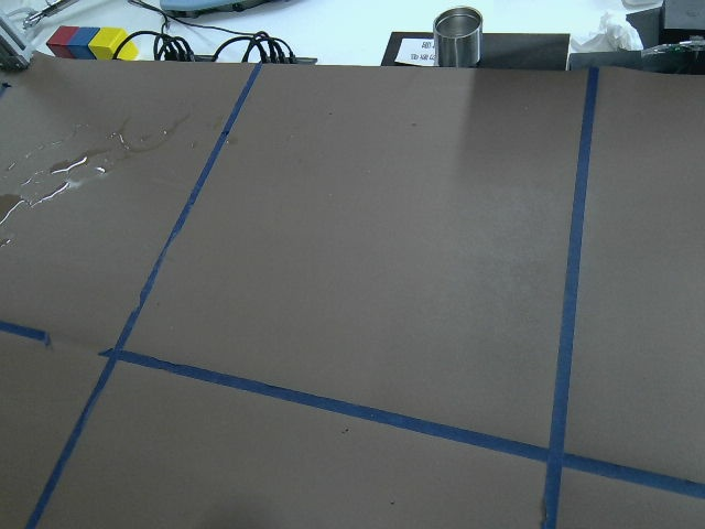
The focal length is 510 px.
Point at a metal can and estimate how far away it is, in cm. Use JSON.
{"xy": [457, 39], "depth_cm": 58.0}
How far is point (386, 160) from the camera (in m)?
0.537
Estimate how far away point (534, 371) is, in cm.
40.3
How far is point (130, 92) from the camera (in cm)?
67.8
